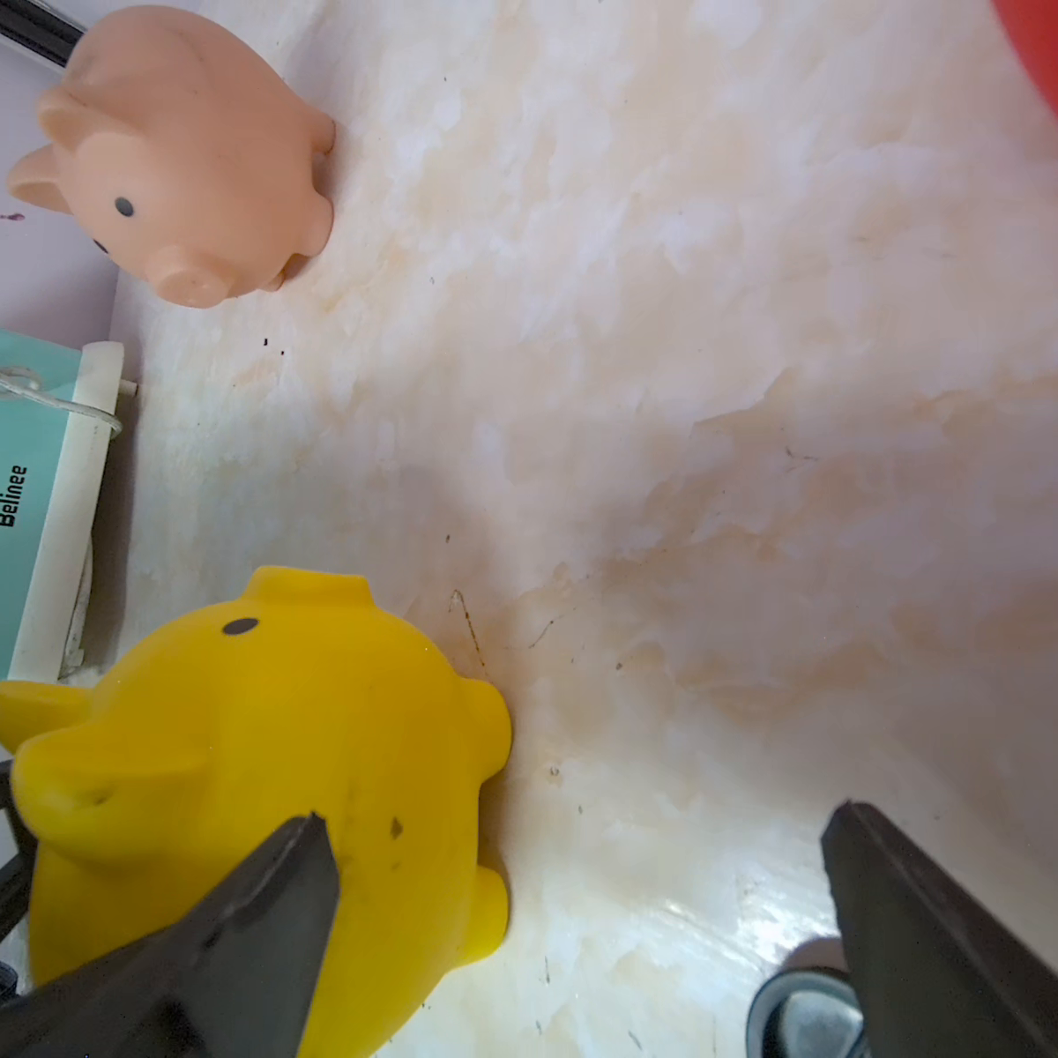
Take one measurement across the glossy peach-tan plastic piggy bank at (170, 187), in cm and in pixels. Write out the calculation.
Actual size ≈ 11.0 cm
Edge pixels: (117, 264), (261, 58)
Size in the image = √((261 - 117)² + (264 - 58)²) = 251 px
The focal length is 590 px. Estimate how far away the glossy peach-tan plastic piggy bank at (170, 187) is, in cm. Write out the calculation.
Depth = focal length × actual size / size in the image = 590 × 11.0 / 251 = 25.9 cm
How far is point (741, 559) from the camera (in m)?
0.14
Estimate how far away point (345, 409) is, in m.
0.28
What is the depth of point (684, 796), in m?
0.15
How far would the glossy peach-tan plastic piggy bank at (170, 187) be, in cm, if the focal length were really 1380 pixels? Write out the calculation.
Depth = focal length × actual size / size in the image = 1380 × 11.0 / 251 = 60.5 cm
